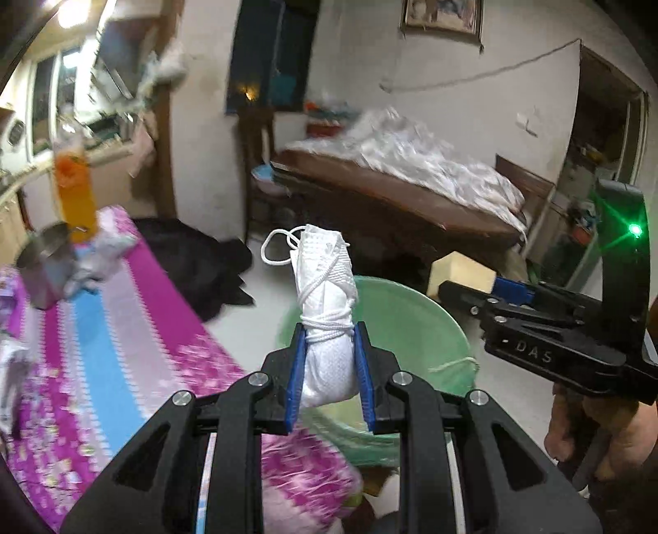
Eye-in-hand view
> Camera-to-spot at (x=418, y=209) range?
617 mm
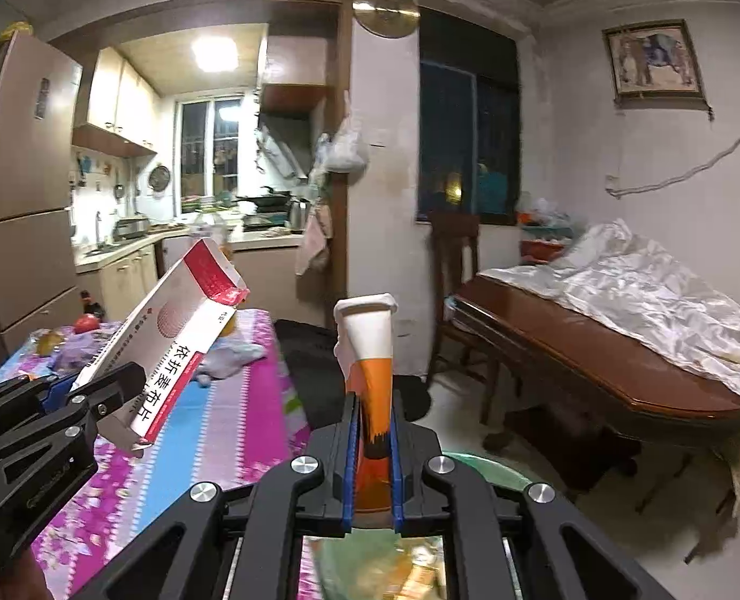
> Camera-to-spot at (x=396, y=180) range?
1545 mm
